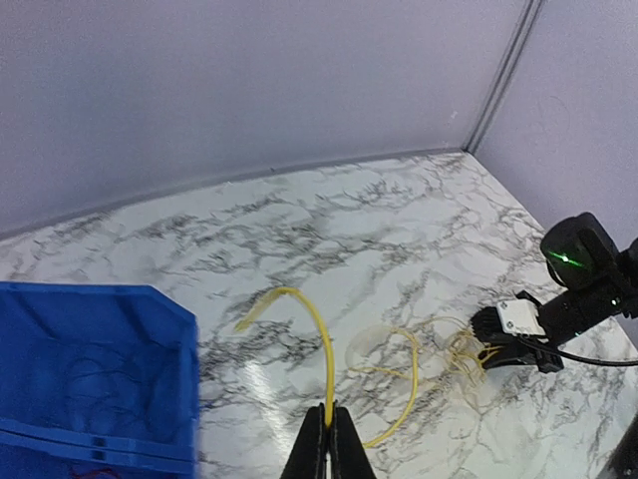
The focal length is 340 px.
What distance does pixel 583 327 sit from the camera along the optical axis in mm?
295

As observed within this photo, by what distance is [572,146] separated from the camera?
1.888 feet

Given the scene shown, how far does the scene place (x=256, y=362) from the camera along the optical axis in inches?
14.45

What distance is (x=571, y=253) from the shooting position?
0.914ft

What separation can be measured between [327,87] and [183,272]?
0.377 m

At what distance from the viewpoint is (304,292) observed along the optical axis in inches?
17.37

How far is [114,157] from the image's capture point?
44.3 cm

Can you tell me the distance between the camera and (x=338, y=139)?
2.067 feet

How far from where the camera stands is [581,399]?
1.249ft

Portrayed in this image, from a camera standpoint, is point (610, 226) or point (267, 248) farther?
point (610, 226)

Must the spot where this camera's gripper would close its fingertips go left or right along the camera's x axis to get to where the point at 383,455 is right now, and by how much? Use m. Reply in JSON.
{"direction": "right", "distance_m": 0.063}

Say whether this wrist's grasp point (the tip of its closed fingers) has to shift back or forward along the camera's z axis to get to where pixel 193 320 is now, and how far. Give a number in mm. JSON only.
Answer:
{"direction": "forward", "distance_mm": 233}

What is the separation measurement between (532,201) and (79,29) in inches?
36.75

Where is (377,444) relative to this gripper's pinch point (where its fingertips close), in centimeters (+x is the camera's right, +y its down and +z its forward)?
(5.6, 16.4, 23.1)

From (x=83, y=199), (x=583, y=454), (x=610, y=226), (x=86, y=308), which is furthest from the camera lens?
(x=610, y=226)

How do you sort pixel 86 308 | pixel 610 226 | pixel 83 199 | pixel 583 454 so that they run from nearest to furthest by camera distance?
pixel 86 308 < pixel 583 454 < pixel 83 199 < pixel 610 226

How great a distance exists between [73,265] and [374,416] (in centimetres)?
45.6

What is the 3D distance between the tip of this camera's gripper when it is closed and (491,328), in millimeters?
280

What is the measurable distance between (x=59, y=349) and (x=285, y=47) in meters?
0.520

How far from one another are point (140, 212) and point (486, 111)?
803mm

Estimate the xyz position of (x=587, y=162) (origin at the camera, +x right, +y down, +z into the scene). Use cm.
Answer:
(56.0, -17.9, 55.2)

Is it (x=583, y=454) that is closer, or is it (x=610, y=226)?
(x=583, y=454)

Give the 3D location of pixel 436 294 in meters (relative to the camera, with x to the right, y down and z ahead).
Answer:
(0.163, 0.071, 0.473)

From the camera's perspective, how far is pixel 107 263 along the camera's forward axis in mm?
411

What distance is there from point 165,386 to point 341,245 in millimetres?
314

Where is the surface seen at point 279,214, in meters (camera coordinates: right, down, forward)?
(-0.072, -0.051, 0.529)

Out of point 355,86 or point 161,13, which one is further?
point 355,86
